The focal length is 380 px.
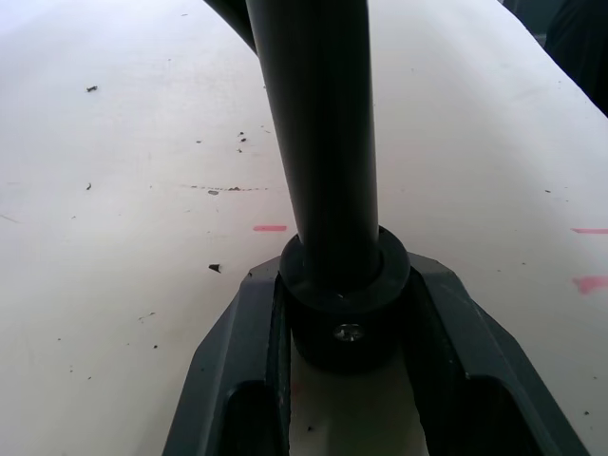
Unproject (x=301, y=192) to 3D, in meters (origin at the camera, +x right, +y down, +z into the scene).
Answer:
(-0.001, -0.006, 0.067)

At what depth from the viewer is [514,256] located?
11.7 centimetres

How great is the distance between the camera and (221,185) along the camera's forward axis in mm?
150

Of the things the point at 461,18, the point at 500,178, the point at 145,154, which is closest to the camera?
the point at 500,178

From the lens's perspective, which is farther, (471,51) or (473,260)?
(471,51)

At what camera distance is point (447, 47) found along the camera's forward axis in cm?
23.4

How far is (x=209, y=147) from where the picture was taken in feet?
0.560

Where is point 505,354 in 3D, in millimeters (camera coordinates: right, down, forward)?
(33, 21, 62)

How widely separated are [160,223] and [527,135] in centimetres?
15.8

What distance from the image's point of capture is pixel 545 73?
0.201 meters

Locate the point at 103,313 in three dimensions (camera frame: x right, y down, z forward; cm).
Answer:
(-6.2, 2.5, 11.2)

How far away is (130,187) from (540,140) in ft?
0.574

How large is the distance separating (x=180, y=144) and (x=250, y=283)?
0.119 m

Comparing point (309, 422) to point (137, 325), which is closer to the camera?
point (309, 422)

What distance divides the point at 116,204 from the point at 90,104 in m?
0.101

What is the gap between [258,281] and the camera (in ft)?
0.256

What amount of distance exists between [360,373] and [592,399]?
5.3cm

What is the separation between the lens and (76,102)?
21.6 centimetres

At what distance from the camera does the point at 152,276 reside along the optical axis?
12.1 cm

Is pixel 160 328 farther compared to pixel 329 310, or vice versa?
pixel 160 328

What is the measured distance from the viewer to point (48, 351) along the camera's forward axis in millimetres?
105

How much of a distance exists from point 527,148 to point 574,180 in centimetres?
2.4

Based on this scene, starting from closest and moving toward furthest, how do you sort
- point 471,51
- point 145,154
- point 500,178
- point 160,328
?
1. point 160,328
2. point 500,178
3. point 145,154
4. point 471,51
